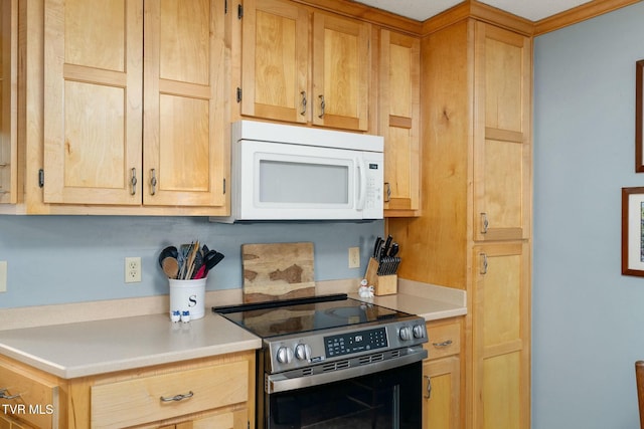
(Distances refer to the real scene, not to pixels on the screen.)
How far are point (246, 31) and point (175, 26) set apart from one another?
30 centimetres

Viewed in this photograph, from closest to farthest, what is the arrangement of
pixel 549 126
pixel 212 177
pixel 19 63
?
1. pixel 19 63
2. pixel 212 177
3. pixel 549 126

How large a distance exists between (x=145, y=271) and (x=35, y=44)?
3.19ft

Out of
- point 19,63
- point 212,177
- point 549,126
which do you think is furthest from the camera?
point 549,126

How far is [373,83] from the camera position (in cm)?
242

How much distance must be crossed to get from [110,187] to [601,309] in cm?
222

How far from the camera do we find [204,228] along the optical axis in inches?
88.4

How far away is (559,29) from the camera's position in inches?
96.1

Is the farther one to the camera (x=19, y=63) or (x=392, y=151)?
(x=392, y=151)

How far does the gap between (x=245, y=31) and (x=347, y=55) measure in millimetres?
537

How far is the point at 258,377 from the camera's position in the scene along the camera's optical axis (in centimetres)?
175

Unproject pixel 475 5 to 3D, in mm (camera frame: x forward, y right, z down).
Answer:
(2322, 743, -1013)

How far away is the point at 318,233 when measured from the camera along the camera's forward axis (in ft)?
8.50

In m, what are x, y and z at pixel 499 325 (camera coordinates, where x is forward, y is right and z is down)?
(2.46, 0.91, 0.57)

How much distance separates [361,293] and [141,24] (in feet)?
5.42

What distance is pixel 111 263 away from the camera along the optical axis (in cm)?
203

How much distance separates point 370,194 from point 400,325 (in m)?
0.63

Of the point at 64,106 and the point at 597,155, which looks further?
the point at 597,155

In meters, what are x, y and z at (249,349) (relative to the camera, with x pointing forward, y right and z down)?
(1.72, -0.26, 0.48)

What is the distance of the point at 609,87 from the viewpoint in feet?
7.33

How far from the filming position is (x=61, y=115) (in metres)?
1.68

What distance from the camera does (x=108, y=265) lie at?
6.63ft
